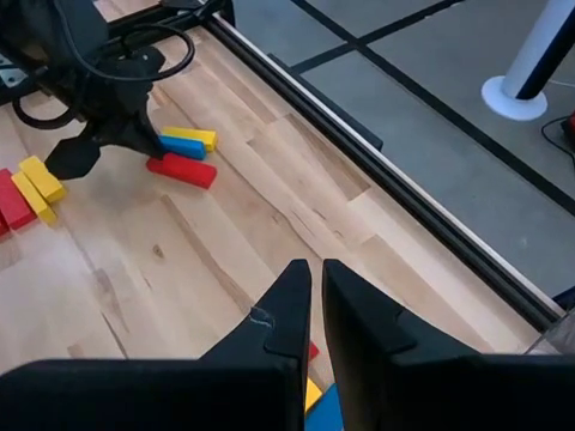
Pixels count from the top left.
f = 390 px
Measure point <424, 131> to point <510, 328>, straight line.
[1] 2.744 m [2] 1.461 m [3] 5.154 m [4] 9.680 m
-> [2]
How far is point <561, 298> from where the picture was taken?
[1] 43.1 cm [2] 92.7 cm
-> [1]
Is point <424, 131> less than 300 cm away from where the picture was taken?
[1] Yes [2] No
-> [1]
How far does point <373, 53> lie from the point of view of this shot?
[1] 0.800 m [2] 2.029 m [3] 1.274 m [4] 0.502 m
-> [2]
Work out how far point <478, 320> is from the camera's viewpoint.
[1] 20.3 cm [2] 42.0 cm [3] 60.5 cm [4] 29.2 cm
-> [2]
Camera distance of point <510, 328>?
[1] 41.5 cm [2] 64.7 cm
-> [1]
